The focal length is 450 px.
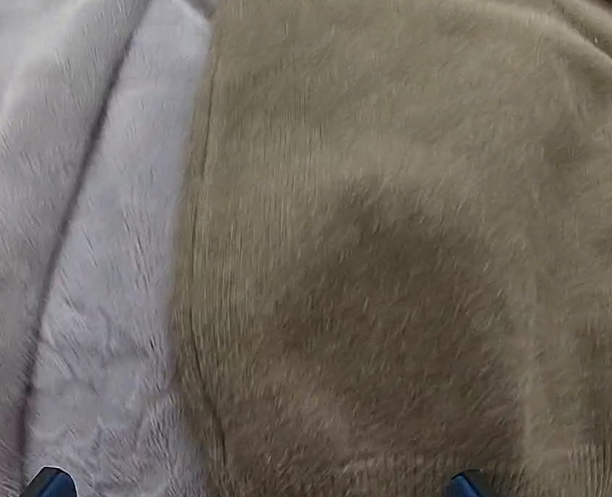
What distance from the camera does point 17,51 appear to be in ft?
0.512

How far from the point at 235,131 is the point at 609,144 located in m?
0.149

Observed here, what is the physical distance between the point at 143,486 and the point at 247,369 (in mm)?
50

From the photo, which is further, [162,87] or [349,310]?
[162,87]

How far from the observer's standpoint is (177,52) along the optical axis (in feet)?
0.548

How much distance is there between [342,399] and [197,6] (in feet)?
0.576

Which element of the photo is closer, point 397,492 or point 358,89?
point 397,492

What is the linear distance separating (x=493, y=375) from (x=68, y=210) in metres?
0.145

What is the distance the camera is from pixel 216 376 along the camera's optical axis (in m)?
0.107

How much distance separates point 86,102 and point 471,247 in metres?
0.142

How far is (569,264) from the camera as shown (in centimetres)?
13.3

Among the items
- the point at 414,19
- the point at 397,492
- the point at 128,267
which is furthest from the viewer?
the point at 414,19

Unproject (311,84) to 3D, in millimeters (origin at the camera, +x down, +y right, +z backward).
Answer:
(-57, 3, -148)

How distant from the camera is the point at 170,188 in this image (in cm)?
14.2

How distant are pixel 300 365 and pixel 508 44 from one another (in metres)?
0.158

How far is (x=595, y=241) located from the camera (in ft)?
0.446

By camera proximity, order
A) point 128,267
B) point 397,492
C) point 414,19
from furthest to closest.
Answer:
1. point 414,19
2. point 128,267
3. point 397,492

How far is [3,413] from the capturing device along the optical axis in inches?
4.54

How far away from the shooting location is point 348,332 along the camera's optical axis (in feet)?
0.382

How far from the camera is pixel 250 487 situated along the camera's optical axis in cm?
10.2

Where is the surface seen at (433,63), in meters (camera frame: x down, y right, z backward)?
(-0.072, 0.049, -0.156)

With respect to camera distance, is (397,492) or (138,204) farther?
(138,204)

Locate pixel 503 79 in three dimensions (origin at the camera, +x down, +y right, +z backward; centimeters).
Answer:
(-6.9, 7.7, -15.4)
